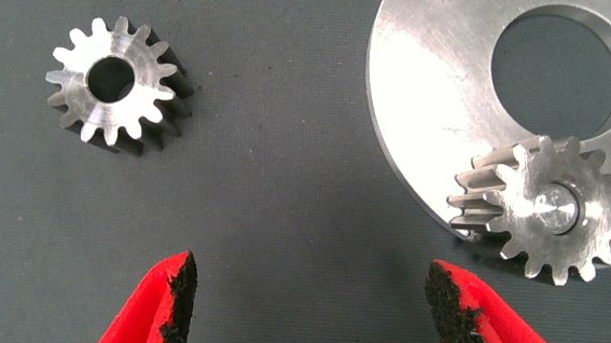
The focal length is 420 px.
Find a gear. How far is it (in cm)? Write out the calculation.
Location: (538, 191)
Edges: (529, 139), (529, 277)
Size in pixels = 277 - 139 = 138 px
Actual size ≈ 4.0 cm
Distance from the camera = focal length * actual size / size in pixels = 420 * 4.0 / 138 = 12.2 cm
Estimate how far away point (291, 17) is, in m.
0.157
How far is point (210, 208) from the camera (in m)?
0.149
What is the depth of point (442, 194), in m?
0.143
